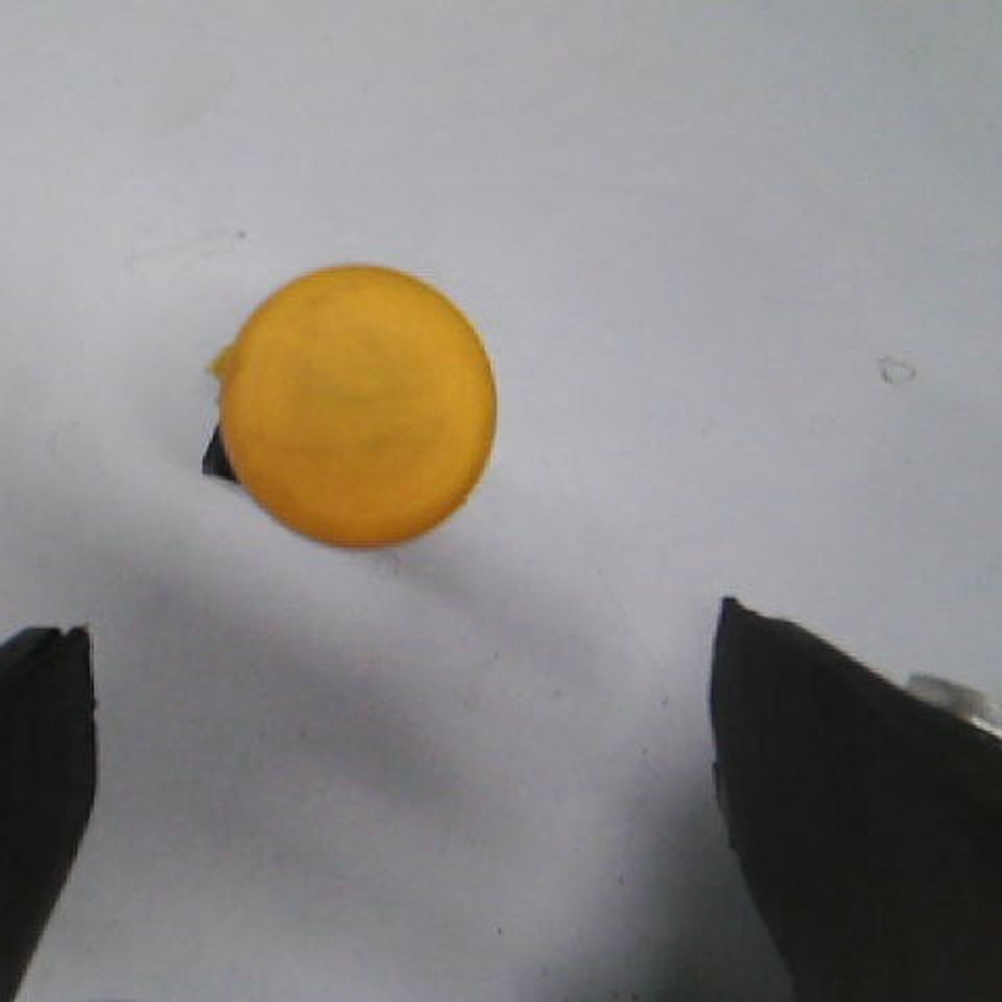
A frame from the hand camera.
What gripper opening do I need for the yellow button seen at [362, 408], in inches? I'd put it at 1.5 in.
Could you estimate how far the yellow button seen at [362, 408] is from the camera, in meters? 0.140 m or so.
